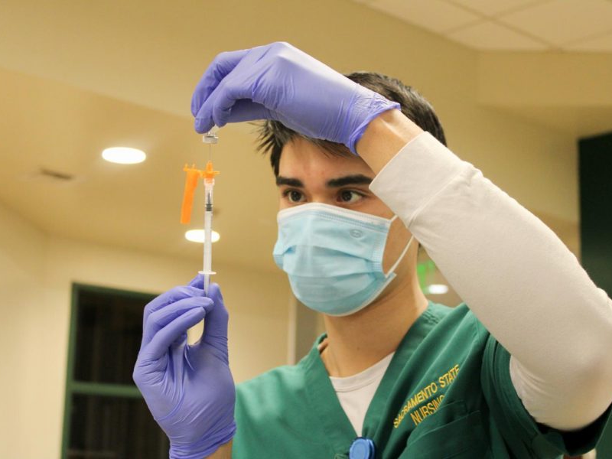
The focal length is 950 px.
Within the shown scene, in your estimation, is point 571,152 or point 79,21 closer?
point 79,21

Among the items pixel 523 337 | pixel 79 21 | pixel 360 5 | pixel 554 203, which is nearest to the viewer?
pixel 523 337

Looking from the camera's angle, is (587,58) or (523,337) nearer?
(523,337)

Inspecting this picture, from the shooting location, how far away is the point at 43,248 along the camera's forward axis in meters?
5.28

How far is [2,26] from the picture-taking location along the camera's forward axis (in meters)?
3.03

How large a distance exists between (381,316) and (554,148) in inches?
140

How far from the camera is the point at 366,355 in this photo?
4.96 ft

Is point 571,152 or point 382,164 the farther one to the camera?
point 571,152

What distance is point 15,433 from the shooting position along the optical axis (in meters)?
4.82

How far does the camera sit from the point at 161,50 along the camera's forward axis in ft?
11.0

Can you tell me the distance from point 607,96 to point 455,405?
3448 millimetres

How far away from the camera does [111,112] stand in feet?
11.1

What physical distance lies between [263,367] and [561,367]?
5195mm

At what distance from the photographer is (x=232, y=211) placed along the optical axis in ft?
15.7

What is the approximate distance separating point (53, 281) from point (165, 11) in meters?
2.35

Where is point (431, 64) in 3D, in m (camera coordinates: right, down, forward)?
(0.56, -0.73, 4.23)

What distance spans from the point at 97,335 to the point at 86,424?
21.0 inches

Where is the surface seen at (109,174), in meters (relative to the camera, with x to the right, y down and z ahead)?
(-0.86, -0.24, 4.19)

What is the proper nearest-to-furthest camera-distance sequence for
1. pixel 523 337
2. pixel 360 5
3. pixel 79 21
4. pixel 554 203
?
pixel 523 337, pixel 79 21, pixel 360 5, pixel 554 203

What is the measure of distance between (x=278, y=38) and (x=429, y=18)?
784mm

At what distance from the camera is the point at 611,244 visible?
4713 millimetres

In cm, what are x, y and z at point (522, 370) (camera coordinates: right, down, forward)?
(24, 16, 105)

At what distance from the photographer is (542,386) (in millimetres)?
1007
